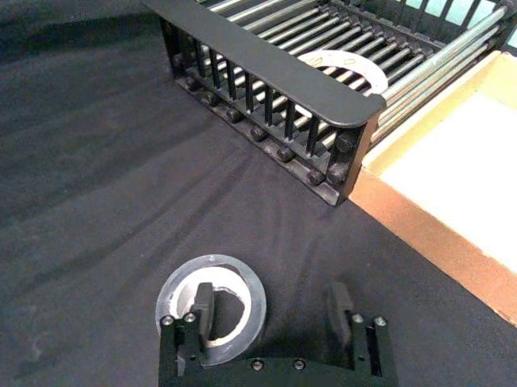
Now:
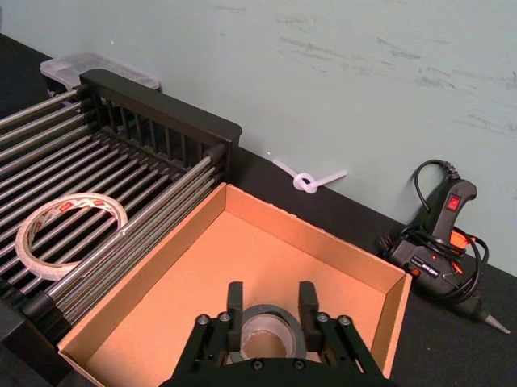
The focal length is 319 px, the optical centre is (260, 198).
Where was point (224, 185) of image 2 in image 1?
[497, 54]
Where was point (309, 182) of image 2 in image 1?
out of view
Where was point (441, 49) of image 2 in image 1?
out of view
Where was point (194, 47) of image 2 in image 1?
out of view
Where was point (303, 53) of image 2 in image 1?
out of view
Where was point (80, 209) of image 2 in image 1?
[325, 69]
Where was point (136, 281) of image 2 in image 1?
[414, 129]
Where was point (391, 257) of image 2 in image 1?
out of view
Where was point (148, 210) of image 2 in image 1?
[453, 47]
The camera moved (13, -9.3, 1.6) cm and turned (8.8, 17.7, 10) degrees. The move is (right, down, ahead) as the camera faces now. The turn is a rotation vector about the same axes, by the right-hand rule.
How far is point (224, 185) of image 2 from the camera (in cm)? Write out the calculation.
Match in image 1: (497, 54)
Lens distortion: small
Without the rotation = (497, 54) rotated by (-8.8, -17.7, -10) degrees = (343, 102)
Disparity in x = 343 - 224 = 119 px
Pixels from centre = 343 - 260 = 83 px
Depth = (focal length * move right - pixels from centre * move ahead) / disparity = (319 * 13 - 83 * 1.6) / 119 = (4147 - 132.8) / 119 = 4014.2 / 119 = 33.7 cm
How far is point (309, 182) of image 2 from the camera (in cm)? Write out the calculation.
Match in image 1: out of view, so can't triangulate
Depth by eye ≈ 40.8 cm
